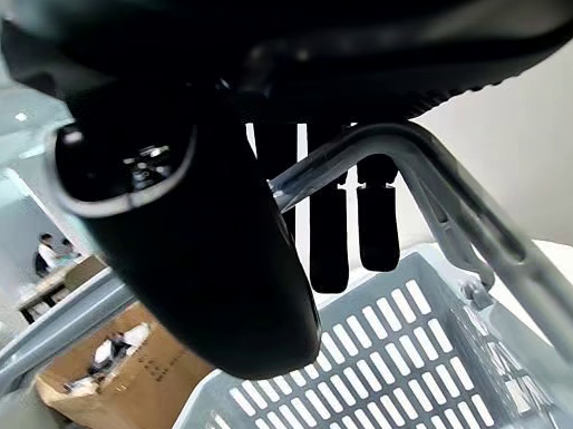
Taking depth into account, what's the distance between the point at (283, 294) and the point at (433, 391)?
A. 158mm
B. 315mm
B
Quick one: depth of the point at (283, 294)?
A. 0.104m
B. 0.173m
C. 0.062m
C
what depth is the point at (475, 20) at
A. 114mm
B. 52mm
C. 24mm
B
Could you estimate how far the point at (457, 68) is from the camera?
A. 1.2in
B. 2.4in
B
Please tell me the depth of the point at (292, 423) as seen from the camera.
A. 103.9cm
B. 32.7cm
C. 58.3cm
B
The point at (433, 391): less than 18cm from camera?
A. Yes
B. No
B
